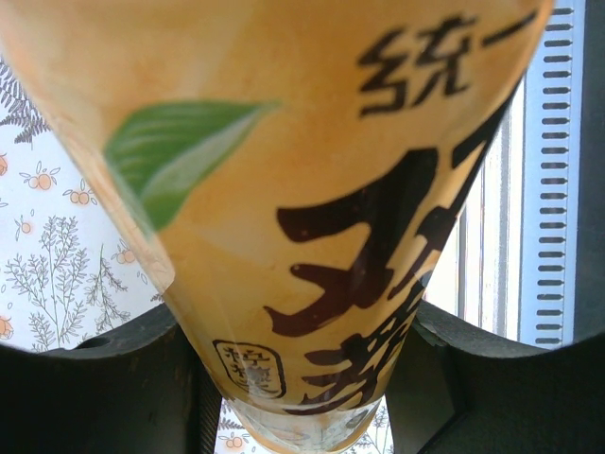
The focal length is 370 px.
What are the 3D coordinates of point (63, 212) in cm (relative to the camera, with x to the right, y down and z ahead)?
(-19.6, -1.3, 30.7)

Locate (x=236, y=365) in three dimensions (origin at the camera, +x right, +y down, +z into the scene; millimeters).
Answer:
(-13, 30, 79)

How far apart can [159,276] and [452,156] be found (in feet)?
0.166

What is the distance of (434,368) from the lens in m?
0.074

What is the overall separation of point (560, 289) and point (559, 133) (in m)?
0.118

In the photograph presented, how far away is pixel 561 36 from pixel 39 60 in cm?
33.8

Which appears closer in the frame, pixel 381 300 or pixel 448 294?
pixel 381 300

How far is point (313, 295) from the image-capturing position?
61mm

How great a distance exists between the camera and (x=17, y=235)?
31.1 cm

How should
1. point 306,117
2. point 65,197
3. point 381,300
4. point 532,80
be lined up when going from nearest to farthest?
point 306,117, point 381,300, point 532,80, point 65,197

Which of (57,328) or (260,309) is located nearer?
(260,309)

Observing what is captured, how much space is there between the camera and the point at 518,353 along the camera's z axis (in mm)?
68

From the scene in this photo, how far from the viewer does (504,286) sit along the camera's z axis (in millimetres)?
283

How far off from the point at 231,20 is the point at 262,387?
7.3 cm

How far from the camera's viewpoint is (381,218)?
0.174 feet

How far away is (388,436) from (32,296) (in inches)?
12.64

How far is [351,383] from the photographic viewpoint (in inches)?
3.37

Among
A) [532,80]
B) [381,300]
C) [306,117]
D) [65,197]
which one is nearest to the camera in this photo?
[306,117]

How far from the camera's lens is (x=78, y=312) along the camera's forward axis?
1.022 feet

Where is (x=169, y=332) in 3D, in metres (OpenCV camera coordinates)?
(-0.028, 0.023, 0.081)

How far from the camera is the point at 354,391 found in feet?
0.294

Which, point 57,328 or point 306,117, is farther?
point 57,328

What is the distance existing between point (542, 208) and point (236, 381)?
11.06 inches
